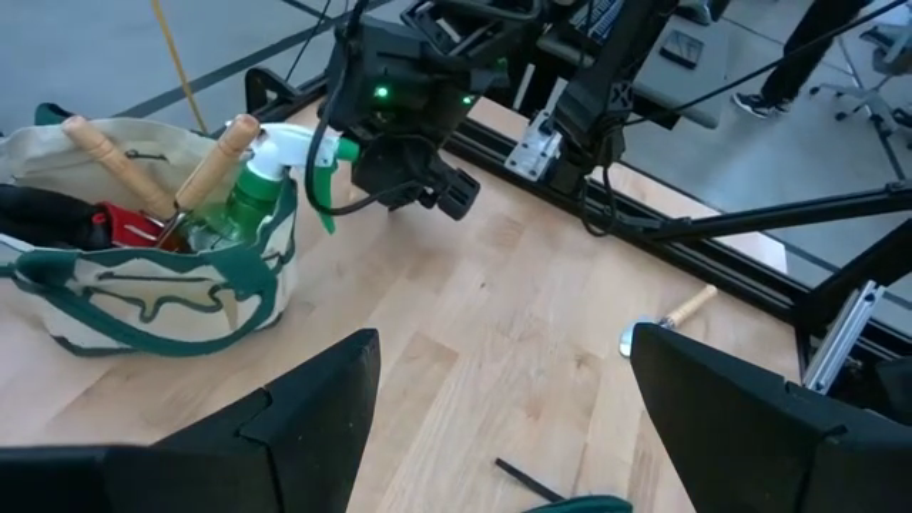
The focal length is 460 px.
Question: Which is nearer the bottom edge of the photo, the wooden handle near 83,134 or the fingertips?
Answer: the fingertips

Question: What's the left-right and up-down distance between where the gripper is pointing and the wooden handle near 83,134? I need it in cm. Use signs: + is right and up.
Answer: (-26.5, 3.1)

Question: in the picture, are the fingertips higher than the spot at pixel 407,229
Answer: no

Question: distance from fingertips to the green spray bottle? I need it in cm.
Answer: 28.4

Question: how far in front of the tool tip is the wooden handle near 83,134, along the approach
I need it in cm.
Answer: 22.2

